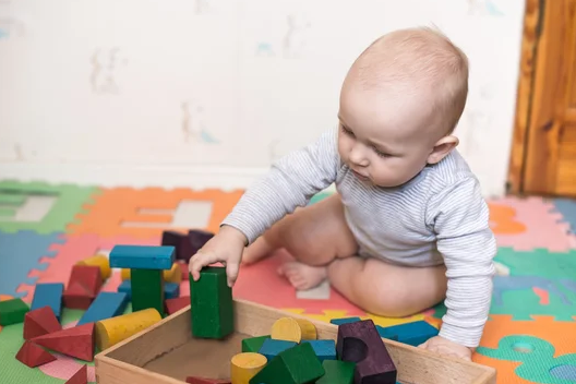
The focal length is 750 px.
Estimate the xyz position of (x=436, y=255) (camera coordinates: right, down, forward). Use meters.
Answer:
(0.23, 0.10, 1.19)

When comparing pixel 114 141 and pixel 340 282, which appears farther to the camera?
pixel 114 141

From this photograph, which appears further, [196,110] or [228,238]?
[196,110]

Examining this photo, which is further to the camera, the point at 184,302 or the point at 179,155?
the point at 179,155

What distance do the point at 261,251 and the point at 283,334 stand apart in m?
0.41

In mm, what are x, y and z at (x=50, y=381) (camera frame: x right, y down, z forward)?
(-323, 258, 1016)

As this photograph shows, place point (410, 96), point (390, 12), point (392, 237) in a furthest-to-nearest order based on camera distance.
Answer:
point (390, 12), point (392, 237), point (410, 96)

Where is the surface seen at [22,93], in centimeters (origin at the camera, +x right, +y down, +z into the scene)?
(-65, -24, 184)

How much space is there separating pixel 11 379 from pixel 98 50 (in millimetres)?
986

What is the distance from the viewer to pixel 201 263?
1053 millimetres

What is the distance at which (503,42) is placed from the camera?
5.65 feet

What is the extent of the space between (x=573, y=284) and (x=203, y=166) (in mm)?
917

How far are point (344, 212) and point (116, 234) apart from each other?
532mm

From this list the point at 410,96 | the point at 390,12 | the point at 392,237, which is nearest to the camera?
the point at 410,96

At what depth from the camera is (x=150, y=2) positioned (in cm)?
176

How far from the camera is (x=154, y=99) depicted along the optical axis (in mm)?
1831

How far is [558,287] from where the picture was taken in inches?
52.7

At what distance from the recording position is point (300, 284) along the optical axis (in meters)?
1.33

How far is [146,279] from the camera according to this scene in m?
1.15

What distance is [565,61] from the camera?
1709 millimetres

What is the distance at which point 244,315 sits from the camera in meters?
1.12

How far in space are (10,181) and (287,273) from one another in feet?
2.89

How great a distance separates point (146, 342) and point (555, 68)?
1.16 metres
